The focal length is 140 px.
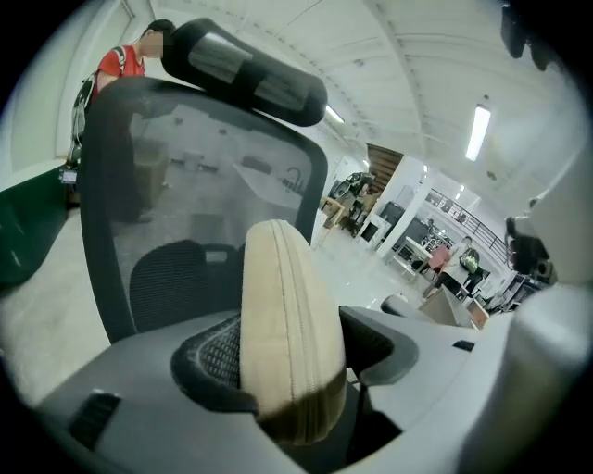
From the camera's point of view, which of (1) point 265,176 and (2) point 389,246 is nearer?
(1) point 265,176

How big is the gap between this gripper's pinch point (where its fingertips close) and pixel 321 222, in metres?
1.344

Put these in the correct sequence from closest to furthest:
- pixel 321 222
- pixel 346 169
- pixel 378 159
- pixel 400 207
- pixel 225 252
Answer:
pixel 225 252
pixel 321 222
pixel 400 207
pixel 378 159
pixel 346 169

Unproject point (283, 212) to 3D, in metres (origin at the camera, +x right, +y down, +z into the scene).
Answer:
(-0.033, -0.068, 0.341)

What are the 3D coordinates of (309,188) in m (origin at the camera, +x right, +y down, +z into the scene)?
(0.032, -0.145, 0.378)

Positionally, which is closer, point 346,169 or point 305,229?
point 305,229

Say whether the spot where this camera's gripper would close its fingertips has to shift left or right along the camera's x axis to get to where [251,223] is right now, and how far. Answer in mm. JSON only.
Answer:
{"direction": "left", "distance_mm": 104}

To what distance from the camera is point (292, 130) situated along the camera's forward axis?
0.987ft

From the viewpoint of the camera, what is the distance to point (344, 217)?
3806mm

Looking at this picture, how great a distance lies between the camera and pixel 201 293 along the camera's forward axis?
0.722ft

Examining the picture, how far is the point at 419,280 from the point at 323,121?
4837 millimetres

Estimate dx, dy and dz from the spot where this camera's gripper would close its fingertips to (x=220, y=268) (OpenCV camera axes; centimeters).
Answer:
(-15.5, 0.2, 13.4)

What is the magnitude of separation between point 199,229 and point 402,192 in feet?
17.330

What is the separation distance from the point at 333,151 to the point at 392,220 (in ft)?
10.068

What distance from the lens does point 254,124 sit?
23.9cm

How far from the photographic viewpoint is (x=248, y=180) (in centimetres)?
26.5

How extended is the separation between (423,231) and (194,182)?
398.1cm

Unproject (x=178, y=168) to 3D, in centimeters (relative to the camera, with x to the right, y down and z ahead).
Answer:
(-19.1, -11.5, 17.1)

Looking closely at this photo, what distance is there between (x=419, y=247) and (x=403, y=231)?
57.5 cm

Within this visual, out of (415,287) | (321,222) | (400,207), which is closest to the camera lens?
(321,222)

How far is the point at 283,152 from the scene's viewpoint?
30.1 centimetres

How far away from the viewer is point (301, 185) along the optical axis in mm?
363

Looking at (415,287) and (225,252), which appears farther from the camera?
(415,287)

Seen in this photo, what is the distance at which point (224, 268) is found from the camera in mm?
251

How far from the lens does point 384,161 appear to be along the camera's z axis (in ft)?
11.789

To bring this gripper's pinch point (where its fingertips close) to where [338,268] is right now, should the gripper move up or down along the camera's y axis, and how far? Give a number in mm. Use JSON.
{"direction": "down", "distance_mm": 335}

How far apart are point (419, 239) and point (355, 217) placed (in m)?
1.721
